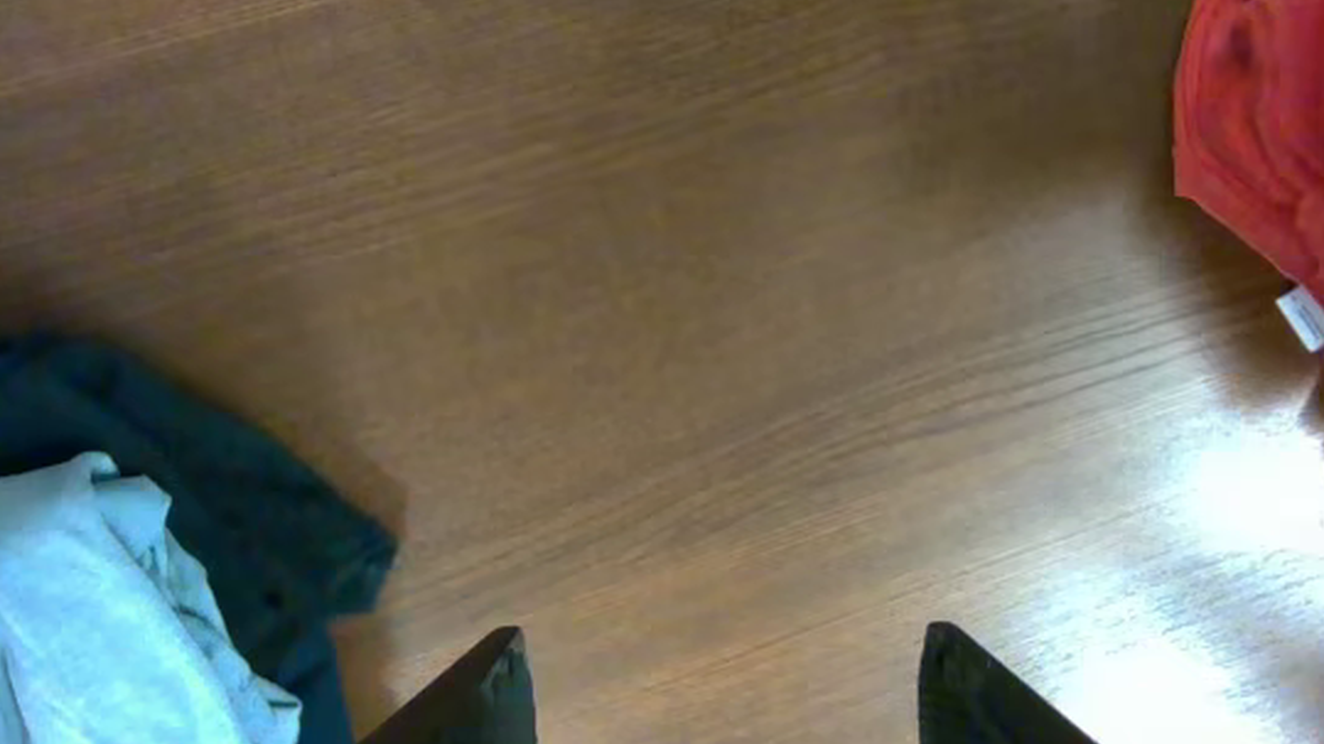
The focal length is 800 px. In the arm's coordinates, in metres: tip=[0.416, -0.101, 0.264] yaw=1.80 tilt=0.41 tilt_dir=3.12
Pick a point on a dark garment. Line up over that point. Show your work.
Dark garment: at (50, 396)
Where the gripper would land: (665, 421)
Gap right in the image ≈ -0.218 m
Gap up in the image ≈ 0.015 m
Image right, in the arm's axes = (cos(yaw), sin(yaw)) = (cos(1.80), sin(1.80)) = (-0.227, 0.974)
Image up, in the arm's axes = (-sin(yaw), cos(yaw)) = (-0.974, -0.227)
Move = gap right × image right + gap up × image up = -0.218 × (-0.227, 0.974) + 0.015 × (-0.974, -0.227) = (0.035, -0.216) m
New position = tip + move = (0.416, -0.101) + (0.035, -0.216) = (0.451, -0.317) m
Distance to move = √(0.035² + (-0.216)²) = 0.219 m
Already lined up (within 0.02 m)? 0.219 ≥ 0.02, so no
